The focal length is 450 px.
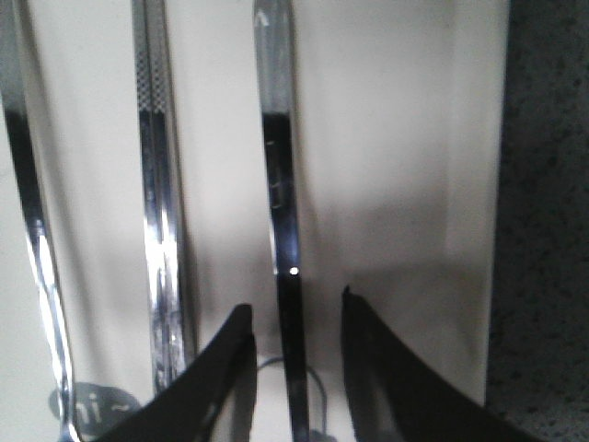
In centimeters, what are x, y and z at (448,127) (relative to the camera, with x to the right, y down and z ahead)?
(3.9, -2.1, 11.3)

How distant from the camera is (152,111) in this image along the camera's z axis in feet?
0.405

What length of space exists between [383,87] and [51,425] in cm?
14.7

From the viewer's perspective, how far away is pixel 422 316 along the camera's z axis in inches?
4.84

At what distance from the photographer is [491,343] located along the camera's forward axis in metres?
0.123

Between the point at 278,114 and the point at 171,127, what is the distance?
30 mm

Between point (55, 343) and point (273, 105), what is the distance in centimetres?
10.0

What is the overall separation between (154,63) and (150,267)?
5.7 cm

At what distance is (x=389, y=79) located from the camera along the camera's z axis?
114mm

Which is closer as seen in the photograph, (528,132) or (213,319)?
(528,132)

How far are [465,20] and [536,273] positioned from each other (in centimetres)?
6.5

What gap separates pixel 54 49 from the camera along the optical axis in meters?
0.127

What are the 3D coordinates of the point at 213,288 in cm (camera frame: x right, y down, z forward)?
(-2.3, 2.3, 13.2)

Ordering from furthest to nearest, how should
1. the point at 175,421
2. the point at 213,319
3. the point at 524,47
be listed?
the point at 213,319 → the point at 524,47 → the point at 175,421

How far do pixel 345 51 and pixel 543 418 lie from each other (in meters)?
0.111

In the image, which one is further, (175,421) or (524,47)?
(524,47)

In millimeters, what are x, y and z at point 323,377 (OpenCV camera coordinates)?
(9, 48, 131)

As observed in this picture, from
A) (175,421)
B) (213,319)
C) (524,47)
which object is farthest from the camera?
(213,319)

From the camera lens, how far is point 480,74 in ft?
0.360

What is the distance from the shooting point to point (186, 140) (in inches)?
4.95

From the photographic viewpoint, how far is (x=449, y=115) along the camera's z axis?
0.113 meters

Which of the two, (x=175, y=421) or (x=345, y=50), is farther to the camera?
(x=345, y=50)

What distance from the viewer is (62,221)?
0.136 m
